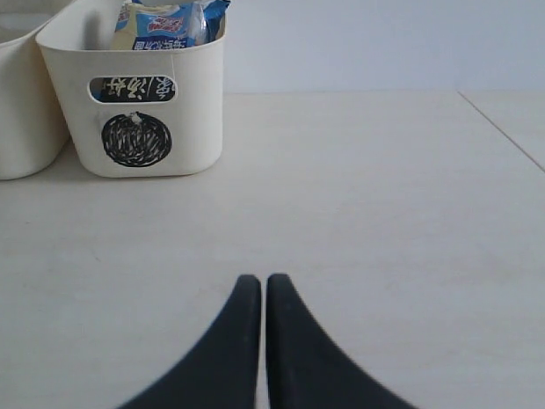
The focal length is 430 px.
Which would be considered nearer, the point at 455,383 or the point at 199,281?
the point at 455,383

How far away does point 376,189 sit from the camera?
458mm

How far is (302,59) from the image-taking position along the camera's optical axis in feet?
2.07

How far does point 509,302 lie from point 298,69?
0.43 metres

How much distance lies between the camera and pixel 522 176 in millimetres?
483

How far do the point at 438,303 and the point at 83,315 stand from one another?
0.873 feet

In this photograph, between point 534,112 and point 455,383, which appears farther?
point 534,112

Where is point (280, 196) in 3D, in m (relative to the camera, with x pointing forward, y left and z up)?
(0.445, -0.009, 0.008)

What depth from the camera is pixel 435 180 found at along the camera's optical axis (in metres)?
0.47

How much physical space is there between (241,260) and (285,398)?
306mm

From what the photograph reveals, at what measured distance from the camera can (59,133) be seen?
481mm

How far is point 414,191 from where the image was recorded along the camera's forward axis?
1.502 feet

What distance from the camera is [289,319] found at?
0.300ft

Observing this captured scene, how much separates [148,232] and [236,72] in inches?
13.12

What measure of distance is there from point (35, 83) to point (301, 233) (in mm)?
297

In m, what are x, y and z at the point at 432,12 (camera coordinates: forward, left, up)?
(0.600, -0.222, 0.267)

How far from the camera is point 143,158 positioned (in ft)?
1.46

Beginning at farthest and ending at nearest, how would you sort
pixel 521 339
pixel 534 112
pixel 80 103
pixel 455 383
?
pixel 534 112, pixel 80 103, pixel 521 339, pixel 455 383

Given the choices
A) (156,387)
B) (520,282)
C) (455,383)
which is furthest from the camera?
(520,282)

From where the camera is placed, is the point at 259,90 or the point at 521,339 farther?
the point at 259,90

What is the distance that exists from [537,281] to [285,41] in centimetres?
43.7

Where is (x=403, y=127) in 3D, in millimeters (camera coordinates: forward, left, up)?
(573, -174, 101)

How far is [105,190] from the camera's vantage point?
17.70 inches
